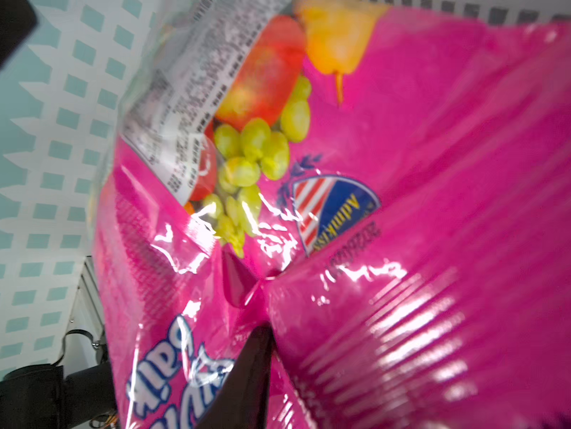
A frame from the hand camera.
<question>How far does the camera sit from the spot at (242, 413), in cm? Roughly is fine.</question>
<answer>6 cm</answer>
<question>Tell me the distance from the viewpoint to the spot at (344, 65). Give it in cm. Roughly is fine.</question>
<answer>6 cm</answer>
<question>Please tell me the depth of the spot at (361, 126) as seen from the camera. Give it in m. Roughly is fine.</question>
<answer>0.06 m</answer>
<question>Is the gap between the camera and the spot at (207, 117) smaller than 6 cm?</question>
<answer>nope</answer>
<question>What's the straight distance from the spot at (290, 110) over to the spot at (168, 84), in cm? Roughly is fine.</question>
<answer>6 cm</answer>
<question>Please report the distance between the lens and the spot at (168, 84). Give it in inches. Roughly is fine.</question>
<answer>4 in</answer>
